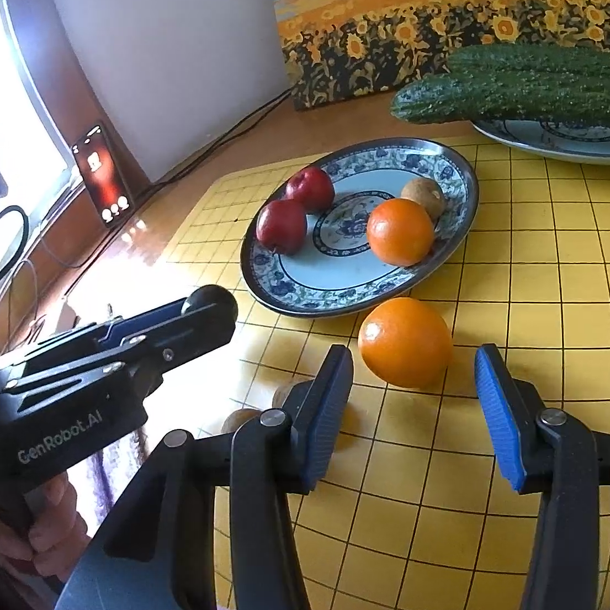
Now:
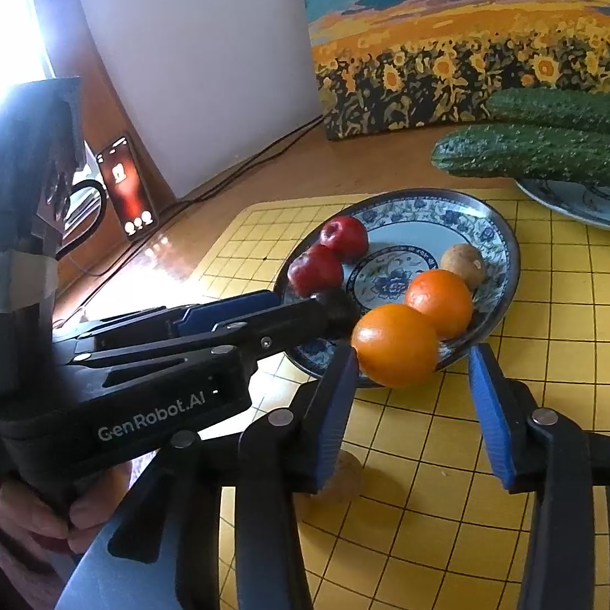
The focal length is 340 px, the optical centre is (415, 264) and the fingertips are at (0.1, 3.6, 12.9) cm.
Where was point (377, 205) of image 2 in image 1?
[341, 158]
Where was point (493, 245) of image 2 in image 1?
[452, 181]
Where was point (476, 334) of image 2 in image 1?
[437, 257]
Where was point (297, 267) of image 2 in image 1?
[264, 221]
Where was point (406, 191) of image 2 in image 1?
[368, 142]
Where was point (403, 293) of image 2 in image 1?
[366, 226]
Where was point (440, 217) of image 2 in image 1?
[401, 163]
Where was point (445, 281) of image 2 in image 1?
[404, 207]
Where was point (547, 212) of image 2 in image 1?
[506, 151]
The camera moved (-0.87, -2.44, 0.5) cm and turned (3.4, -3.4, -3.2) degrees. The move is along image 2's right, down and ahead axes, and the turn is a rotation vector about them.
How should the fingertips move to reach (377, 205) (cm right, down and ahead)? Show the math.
In image 1: (341, 158)
Lens distortion: too large to triangulate
Depth by eye ~ 24.3 cm
Right of the camera = (x - centre x) * depth / focal length = (377 - 415) * 24.3 / 340 = -2.7 cm
Down from the camera = (y - centre y) * depth / focal length = (205 - 264) * 24.3 / 340 = -4.2 cm
Offset = (right, down, depth) - fingertips = (-2.7, -4.2, 24.3) - (0.1, 3.6, 12.9) = (-2.8, -7.8, 11.4) cm
Between the fingers? no
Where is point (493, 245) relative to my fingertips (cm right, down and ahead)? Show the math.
In image 1: (452, 181)
Lens distortion: small
Without the rotation = (452, 181) rotated by (-3.4, 3.4, 3.2) degrees = (476, 204)
Disparity in y = 204 - 245 = -41 px
Pixels from centre = 204 - 264 = -60 px
Depth = (focal length * move down - pixels from centre * move ahead) / disparity = (340 * (-2.44) - (-60) * 0.5) / (-41) = (-829.6 - (-30)) / (-41) = -799.6 / (-41) = 19.5 cm
Right of the camera = (x - centre x) * depth / focal length = (493 - 415) * 19.5 / 340 = 4.5 cm
Down from the camera = (y - centre y) * depth / focal length = (245 - 264) * 19.5 / 340 = -1.1 cm
Offset = (right, down, depth) - fingertips = (4.5, -1.1, 19.5) - (0.1, 3.6, 12.9) = (4.4, -4.7, 6.6) cm
Between the fingers? no
